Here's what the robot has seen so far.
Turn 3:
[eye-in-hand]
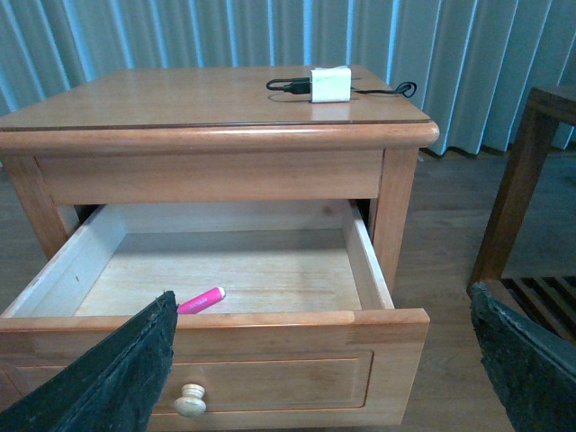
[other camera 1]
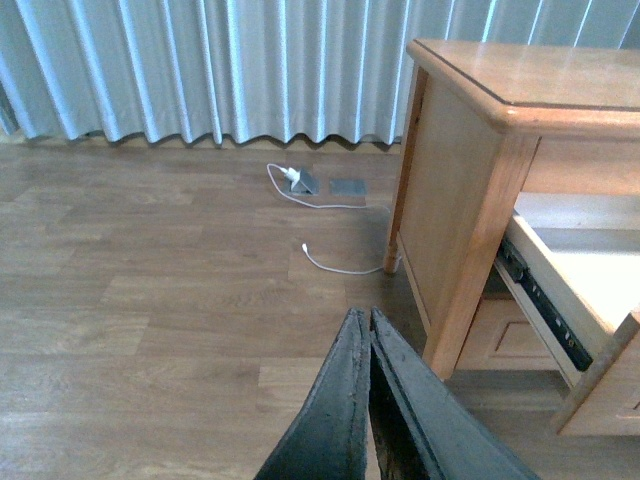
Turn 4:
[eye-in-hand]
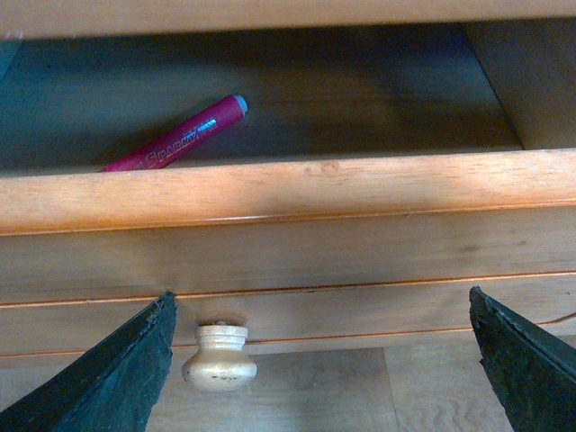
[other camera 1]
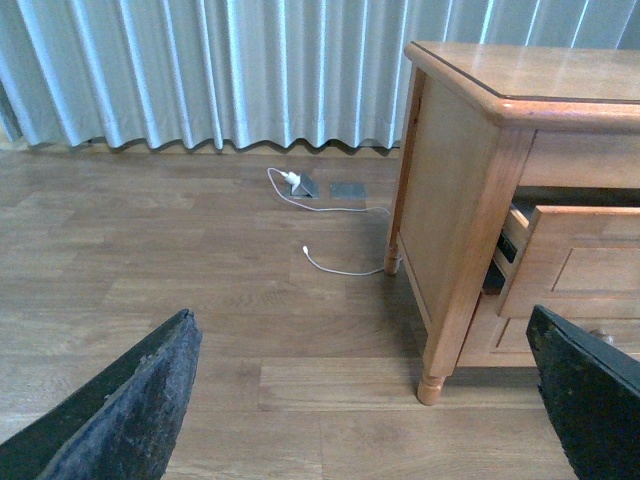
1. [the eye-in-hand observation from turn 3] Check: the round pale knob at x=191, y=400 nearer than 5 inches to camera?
No
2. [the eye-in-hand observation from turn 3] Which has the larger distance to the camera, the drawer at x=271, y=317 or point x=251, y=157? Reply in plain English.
My answer is point x=251, y=157.
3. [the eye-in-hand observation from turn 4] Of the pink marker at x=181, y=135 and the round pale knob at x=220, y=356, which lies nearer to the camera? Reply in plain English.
Closer: the round pale knob
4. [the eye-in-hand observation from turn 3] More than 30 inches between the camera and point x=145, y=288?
No
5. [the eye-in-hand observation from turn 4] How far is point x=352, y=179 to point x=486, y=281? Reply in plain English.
2.4 inches or so.
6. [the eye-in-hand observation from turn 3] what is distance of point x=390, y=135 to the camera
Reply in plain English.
Roughly 14.1 inches.
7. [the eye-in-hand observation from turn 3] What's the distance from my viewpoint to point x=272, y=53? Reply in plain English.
Depth: 59.7 inches.
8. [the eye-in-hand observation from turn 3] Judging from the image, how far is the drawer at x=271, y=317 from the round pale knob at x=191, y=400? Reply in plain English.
I get 3.6 inches.
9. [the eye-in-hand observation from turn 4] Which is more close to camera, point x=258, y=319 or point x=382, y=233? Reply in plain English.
Closer: point x=382, y=233
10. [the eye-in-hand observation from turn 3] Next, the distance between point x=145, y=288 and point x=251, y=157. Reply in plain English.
Roughly 8.3 inches in a straight line.
